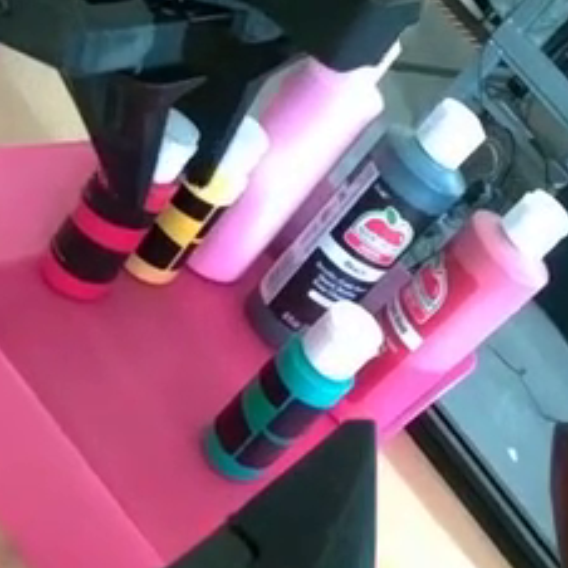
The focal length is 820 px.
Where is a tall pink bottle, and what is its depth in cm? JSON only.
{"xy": [468, 287], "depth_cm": 39.6}
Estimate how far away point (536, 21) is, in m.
3.212
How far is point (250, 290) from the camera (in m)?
0.475
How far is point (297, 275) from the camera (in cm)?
43.2
